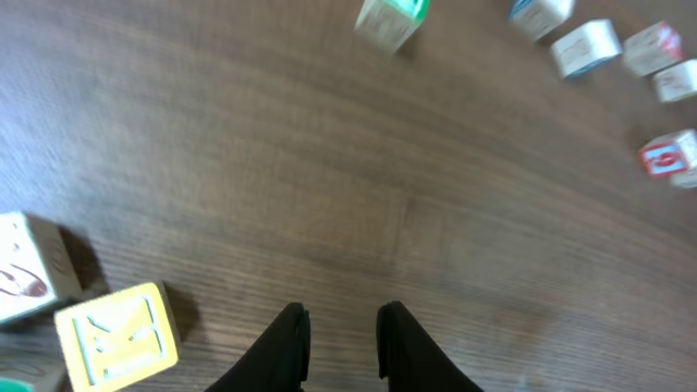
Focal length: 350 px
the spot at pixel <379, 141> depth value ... 21 centimeters
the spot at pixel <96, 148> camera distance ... 15 centimeters
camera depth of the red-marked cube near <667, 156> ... 31 centimeters
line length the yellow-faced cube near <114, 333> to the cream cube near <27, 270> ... 3 centimeters
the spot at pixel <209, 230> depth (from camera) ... 16 centimeters
